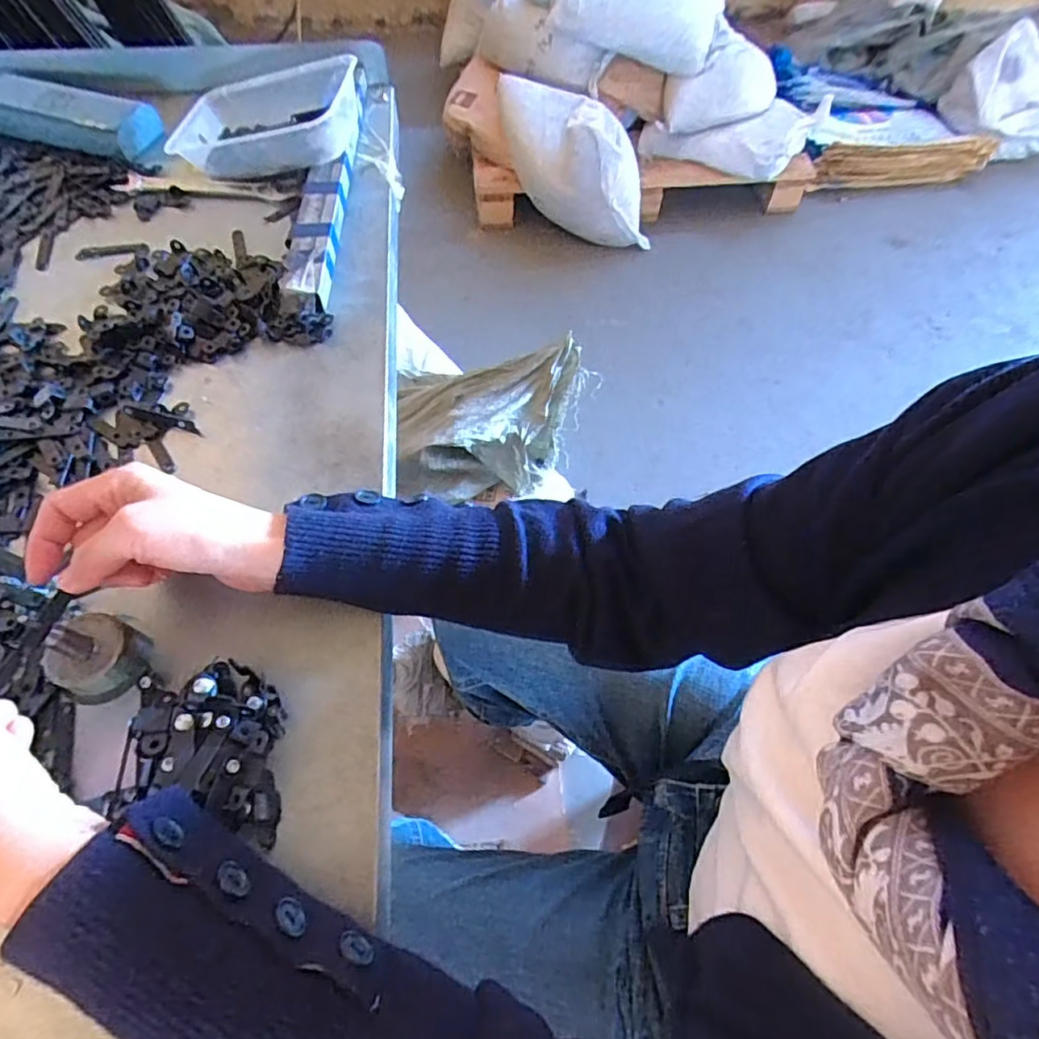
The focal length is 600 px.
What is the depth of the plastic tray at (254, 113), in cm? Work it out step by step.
Endpoints: (165, 153), (358, 102)
Real size ≈ 17.9 cm
Size in pixels = √((358 - 165)² + (153 - 102)²) = 200 px
Depth = focal length · real size / size in pixels = 600 · 17.9 / 200 = 53.7 cm
